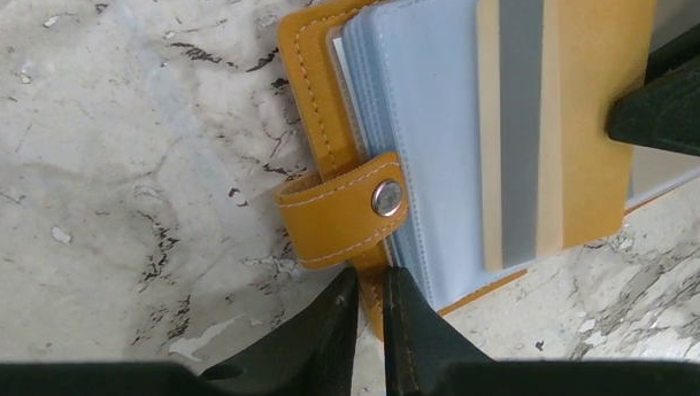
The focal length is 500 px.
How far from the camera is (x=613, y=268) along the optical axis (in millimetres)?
193

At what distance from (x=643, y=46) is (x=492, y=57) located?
0.049m

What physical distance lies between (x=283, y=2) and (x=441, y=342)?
8.6 cm

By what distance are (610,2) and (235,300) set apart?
0.432ft

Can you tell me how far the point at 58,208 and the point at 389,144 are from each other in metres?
0.078

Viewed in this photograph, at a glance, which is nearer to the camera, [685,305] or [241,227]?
[241,227]

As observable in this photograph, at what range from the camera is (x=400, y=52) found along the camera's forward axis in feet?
0.387

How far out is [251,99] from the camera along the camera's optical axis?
4.95 inches

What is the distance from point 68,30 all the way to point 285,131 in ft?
0.165

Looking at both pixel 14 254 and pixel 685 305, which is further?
pixel 685 305

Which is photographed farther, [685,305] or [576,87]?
[685,305]

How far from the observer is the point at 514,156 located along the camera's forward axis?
14.1 cm

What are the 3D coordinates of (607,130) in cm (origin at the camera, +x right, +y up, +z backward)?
(7.9, 2.1, -14.7)

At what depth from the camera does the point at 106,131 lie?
117mm

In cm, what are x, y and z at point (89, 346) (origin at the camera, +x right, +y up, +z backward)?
(-6.6, -3.8, -13.1)

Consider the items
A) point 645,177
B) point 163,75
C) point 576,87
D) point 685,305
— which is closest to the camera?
point 163,75

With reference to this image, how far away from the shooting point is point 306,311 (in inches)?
4.15

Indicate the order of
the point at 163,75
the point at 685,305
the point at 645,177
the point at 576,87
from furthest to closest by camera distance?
the point at 685,305
the point at 645,177
the point at 576,87
the point at 163,75

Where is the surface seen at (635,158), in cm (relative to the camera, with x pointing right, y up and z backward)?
(9.8, 1.4, -16.2)

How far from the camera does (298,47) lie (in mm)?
116

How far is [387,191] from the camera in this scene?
0.415ft

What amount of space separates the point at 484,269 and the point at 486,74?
60mm

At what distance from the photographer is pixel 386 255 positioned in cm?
14.2
